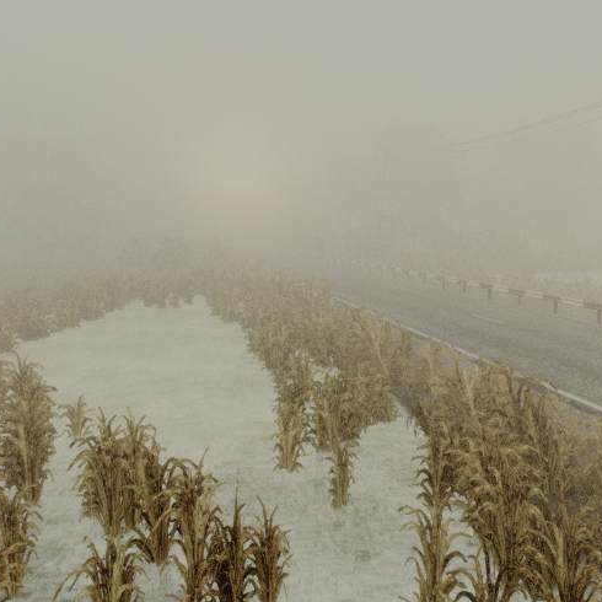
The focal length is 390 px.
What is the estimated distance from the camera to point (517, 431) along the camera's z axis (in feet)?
24.0

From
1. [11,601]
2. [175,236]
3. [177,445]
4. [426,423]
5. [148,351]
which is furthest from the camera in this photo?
[175,236]

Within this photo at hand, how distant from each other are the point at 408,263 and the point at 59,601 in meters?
29.7

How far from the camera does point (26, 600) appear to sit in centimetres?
568

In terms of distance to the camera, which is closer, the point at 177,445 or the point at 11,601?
the point at 11,601

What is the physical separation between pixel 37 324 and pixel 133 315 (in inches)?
240

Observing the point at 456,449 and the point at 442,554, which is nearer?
the point at 442,554

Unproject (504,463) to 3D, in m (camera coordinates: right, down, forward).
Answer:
(2.70, 2.14, 5.42)

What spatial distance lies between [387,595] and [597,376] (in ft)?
28.9

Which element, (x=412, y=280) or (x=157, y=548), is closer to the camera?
(x=157, y=548)

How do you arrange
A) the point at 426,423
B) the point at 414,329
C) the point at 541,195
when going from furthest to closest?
1. the point at 541,195
2. the point at 414,329
3. the point at 426,423

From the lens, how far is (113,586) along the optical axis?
14.4 ft

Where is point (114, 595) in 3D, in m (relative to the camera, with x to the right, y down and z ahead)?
(-1.94, 3.05, 4.39)

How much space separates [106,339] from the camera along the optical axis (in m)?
19.5

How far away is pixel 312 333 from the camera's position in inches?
601
